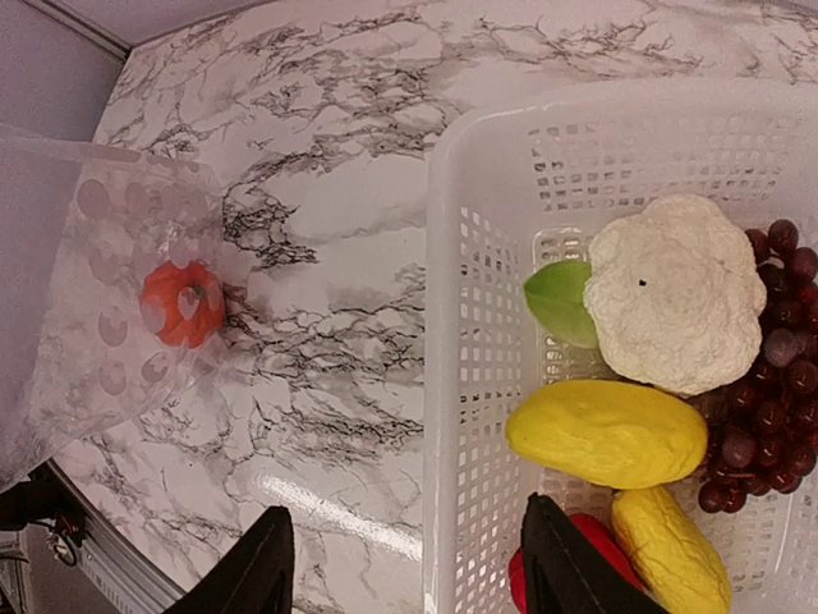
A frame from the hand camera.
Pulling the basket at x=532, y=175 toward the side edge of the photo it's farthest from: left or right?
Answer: left
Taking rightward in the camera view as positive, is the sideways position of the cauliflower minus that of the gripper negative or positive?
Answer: positive
